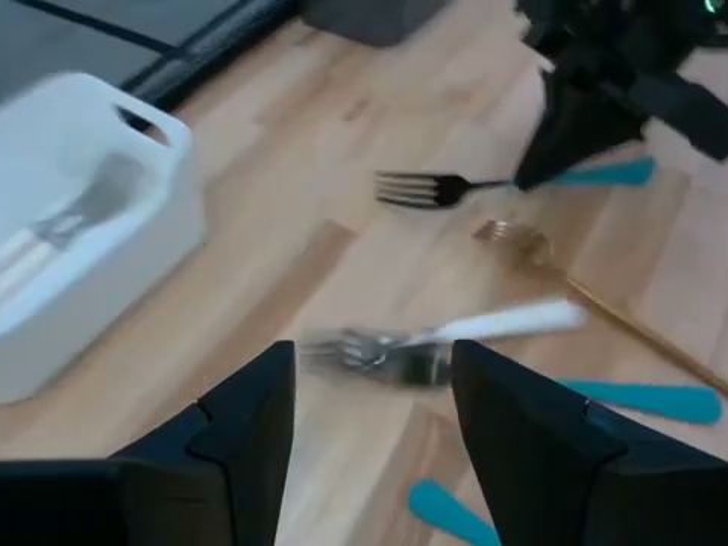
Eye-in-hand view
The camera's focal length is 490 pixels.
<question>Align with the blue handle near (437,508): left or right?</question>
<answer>Right</answer>
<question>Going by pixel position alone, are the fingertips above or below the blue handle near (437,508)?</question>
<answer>Above</answer>
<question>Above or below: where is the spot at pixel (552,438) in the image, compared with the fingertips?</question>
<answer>Below</answer>
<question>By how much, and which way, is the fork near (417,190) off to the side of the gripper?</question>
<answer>Right: 0.054 m</answer>
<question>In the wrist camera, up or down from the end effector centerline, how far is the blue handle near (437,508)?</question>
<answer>Down: 0.134 m</answer>
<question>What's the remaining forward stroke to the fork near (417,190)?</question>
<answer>0.270 m</answer>
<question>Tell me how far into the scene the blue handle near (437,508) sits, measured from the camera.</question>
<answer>0.241 m</answer>
